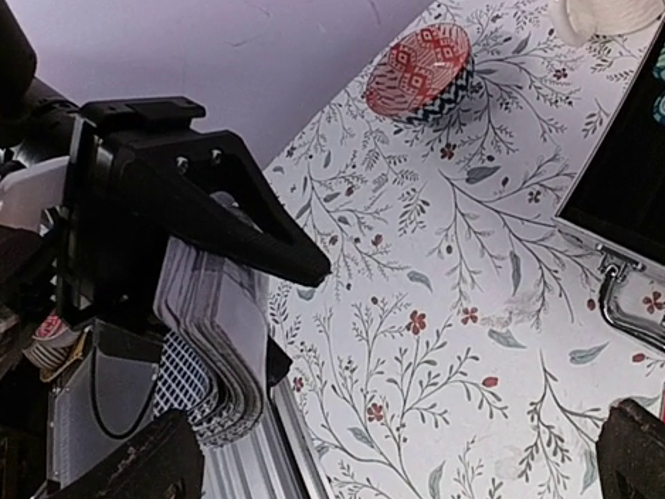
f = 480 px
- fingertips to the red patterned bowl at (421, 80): 44.1 centimetres
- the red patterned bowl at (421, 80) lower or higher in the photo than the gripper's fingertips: higher
